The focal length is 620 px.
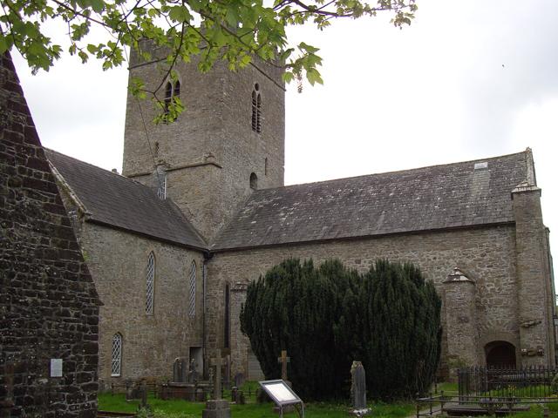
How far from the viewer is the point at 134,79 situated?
9.66 metres

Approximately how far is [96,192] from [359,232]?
10.1 m

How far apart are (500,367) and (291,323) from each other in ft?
29.1

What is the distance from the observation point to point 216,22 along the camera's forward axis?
6.75 m

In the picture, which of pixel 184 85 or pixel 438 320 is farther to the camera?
pixel 184 85

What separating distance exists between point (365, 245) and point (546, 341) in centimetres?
709

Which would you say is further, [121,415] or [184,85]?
[184,85]

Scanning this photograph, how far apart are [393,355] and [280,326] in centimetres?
321

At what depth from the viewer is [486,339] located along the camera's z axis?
70.9 ft

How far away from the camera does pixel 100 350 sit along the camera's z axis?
21047mm

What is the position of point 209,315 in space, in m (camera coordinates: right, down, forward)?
(-2.97, 4.57, 26.77)

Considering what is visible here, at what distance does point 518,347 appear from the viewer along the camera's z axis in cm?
2106

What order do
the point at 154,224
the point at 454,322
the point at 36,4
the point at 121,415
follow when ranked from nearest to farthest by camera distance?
1. the point at 36,4
2. the point at 121,415
3. the point at 454,322
4. the point at 154,224

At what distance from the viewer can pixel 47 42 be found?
27.4ft

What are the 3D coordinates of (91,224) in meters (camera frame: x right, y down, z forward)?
(-6.32, 0.52, 21.12)

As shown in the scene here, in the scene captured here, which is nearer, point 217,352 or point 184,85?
point 217,352

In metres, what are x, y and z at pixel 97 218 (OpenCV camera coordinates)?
(-6.17, 0.31, 21.22)

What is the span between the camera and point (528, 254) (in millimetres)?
21078

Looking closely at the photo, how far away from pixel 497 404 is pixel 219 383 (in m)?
5.98

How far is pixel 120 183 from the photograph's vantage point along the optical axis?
87.0 feet

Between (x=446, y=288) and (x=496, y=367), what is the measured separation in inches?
129

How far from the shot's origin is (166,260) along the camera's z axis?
24.8 meters

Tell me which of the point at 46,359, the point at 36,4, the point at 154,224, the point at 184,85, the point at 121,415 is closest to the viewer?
the point at 36,4
